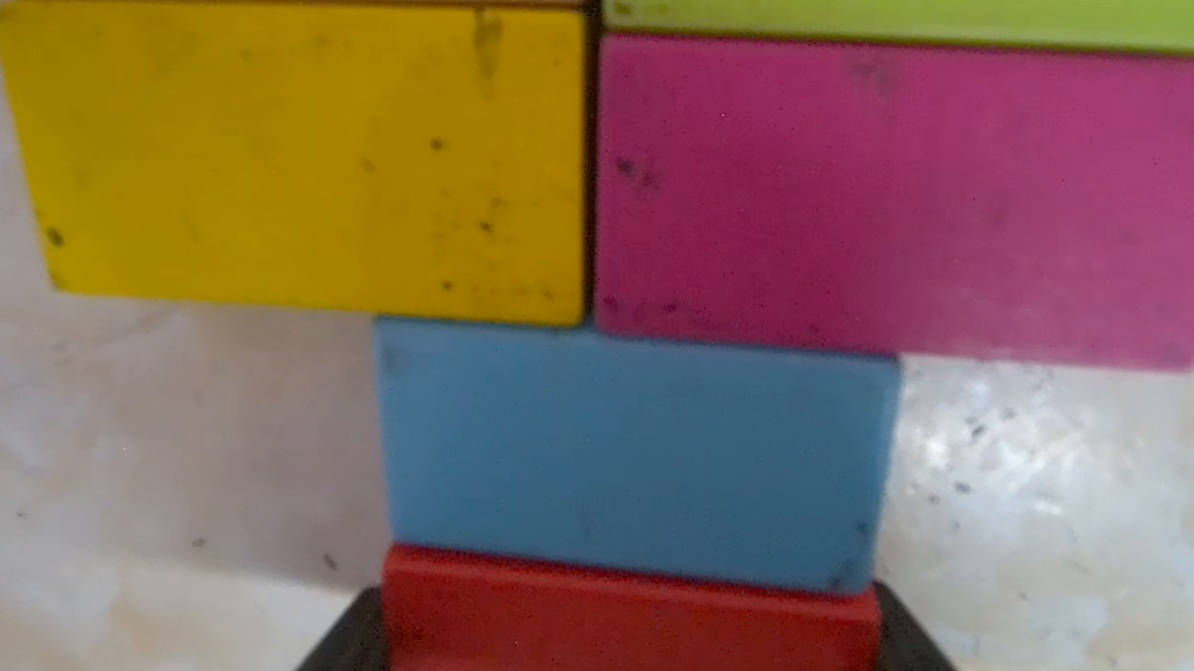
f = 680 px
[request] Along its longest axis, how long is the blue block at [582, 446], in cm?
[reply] 5.7
